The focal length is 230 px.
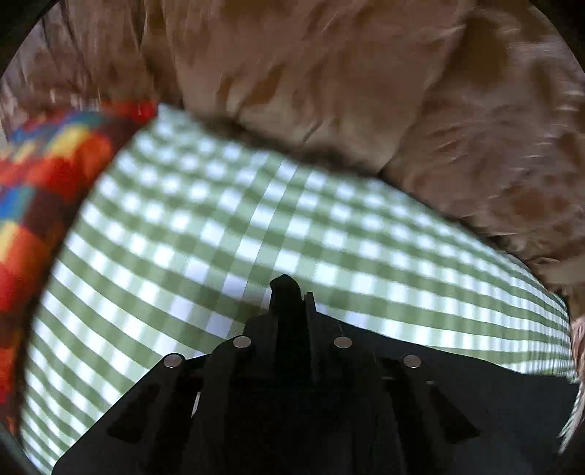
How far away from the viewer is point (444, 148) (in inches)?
5.51

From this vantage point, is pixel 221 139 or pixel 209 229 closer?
pixel 209 229

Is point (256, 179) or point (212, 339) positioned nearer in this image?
point (212, 339)

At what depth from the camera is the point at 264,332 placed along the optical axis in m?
0.085

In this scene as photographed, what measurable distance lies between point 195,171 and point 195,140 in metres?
0.039

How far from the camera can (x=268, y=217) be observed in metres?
0.155

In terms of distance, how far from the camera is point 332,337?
0.083 meters

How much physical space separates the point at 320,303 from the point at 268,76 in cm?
15.6

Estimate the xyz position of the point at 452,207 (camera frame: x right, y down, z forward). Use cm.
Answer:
(17.0, -4.0, 19.4)

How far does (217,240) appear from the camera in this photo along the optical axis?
14.0 cm

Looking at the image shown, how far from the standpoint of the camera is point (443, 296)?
5.74 inches

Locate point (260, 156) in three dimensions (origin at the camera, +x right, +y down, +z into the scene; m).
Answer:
(-0.026, -0.073, 0.178)

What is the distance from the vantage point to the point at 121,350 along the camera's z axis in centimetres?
9.7

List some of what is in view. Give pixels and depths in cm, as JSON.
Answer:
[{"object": "sheet", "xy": [219, 219], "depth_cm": 14.7}, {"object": "black pants", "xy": [285, 285], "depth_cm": 12.1}]

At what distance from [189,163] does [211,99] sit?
0.062 meters

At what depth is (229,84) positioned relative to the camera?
13.9cm

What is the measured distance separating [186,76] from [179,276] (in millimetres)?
164

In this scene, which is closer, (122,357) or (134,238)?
(122,357)
